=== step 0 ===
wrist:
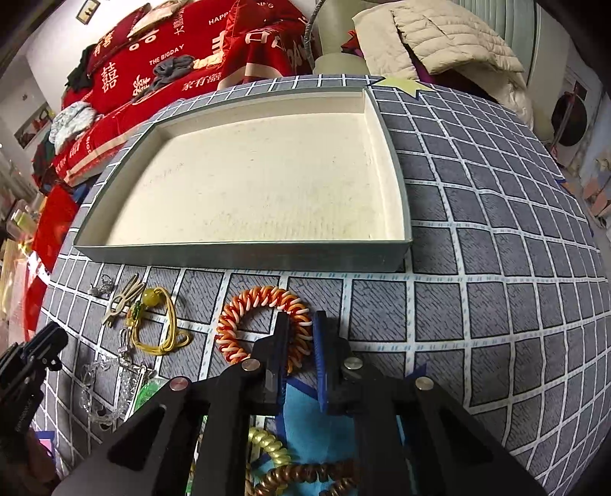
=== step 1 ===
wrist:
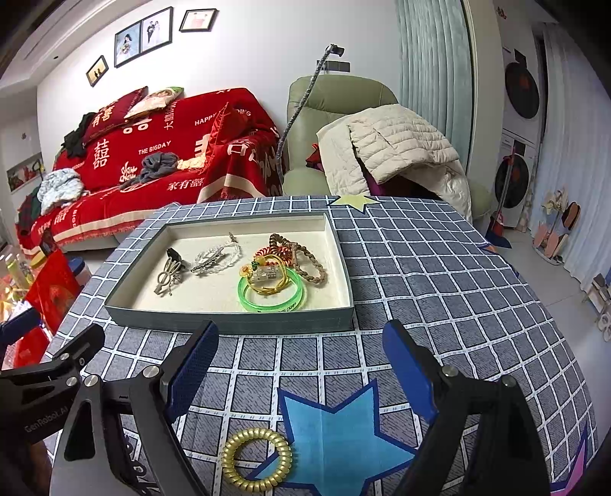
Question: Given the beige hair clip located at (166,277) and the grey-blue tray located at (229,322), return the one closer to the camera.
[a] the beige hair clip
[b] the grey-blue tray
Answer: [b] the grey-blue tray

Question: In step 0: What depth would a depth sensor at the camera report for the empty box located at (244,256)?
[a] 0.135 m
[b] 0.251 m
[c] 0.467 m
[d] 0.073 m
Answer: [a] 0.135 m

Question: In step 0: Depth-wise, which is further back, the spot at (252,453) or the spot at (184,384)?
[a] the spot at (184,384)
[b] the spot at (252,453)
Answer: [b] the spot at (252,453)

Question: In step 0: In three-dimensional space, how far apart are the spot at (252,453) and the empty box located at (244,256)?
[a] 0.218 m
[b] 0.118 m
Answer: [b] 0.118 m

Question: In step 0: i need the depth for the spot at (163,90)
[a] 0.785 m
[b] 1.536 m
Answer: [a] 0.785 m

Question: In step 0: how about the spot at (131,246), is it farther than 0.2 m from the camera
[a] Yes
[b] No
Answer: [b] No

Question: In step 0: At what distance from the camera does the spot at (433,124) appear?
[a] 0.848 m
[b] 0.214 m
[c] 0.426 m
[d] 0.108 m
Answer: [b] 0.214 m

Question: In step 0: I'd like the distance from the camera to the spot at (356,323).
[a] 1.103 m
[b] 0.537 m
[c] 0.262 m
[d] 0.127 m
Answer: [d] 0.127 m

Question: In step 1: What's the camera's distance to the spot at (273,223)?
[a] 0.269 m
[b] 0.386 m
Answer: [b] 0.386 m

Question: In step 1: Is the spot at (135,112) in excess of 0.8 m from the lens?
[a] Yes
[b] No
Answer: [a] Yes

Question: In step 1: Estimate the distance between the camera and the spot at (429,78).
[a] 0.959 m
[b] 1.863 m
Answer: [a] 0.959 m

